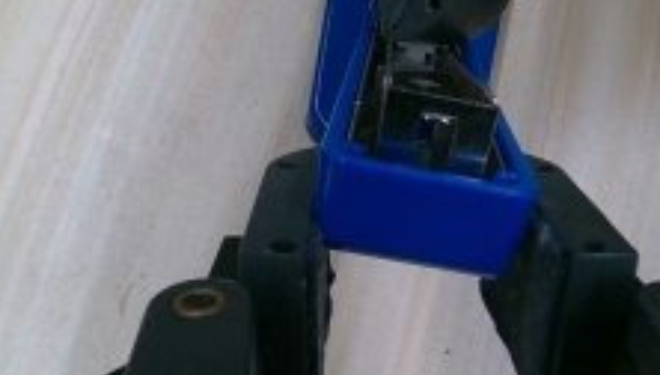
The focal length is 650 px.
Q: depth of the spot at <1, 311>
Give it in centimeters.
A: 17.2 cm
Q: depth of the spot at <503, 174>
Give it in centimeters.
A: 7.9 cm
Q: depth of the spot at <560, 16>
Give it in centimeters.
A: 20.4 cm
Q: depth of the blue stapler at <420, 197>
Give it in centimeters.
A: 7.8 cm
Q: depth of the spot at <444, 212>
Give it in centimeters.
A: 7.8 cm
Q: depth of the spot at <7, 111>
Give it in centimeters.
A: 19.2 cm
